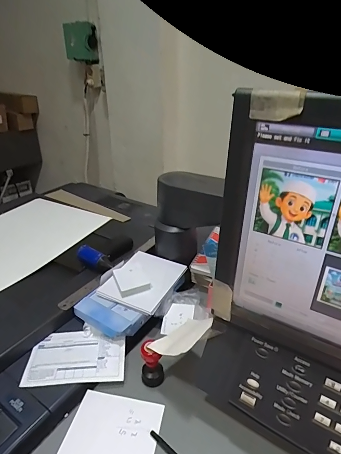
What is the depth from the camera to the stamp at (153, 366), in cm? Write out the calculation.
Edges: (150, 338), (152, 388)
Actual span across the line of sight ≈ 8.0 cm
Span in the image = √((152 - 150)² + (388 - 338)²) = 50 px
Focal length ≈ 310 px
Distance = focal length × actual span / span in the image = 310 × 8.0 / 50 = 49.6 cm
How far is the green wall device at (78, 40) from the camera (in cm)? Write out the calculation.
Edges: (86, 21), (86, 63)
Actual span across the line of sight ≈ 21.3 cm
Span in the image = 63 - 21 = 42 px
Distance = focal length × actual span / span in the image = 310 × 21.3 / 42 = 157.2 cm
